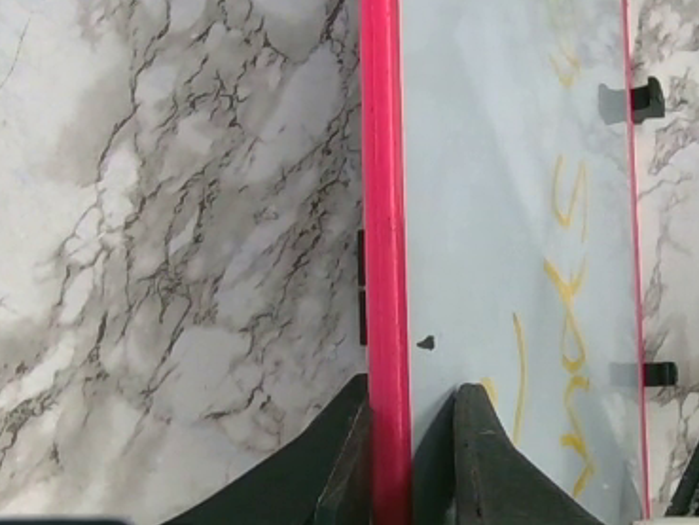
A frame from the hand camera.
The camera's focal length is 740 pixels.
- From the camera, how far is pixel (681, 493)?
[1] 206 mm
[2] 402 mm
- [2] 402 mm
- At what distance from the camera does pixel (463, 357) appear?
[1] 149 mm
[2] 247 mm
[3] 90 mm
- [1] 149 mm
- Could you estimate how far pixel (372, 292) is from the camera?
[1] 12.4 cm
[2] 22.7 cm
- [1] 12.4 cm
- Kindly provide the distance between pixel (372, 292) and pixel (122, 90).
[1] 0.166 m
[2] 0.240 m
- [2] 0.240 m
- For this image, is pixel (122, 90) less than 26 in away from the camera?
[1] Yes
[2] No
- [1] Yes
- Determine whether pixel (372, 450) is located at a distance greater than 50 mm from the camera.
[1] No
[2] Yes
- [2] Yes
